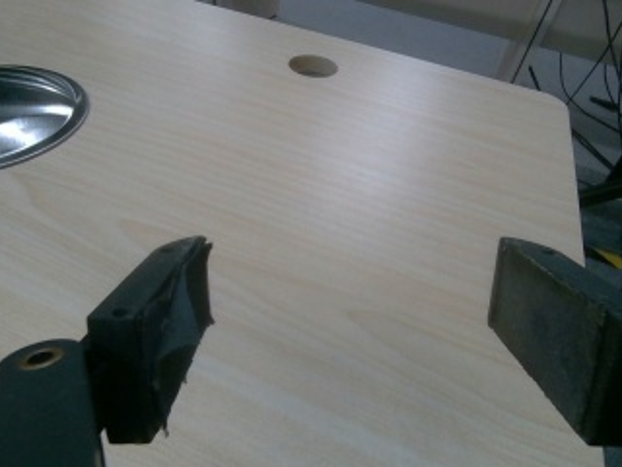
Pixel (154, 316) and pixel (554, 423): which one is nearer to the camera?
Pixel (154, 316)
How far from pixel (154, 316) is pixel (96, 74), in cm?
38.6cm
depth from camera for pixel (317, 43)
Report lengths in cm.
47.2cm
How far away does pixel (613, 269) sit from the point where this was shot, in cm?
128.4cm
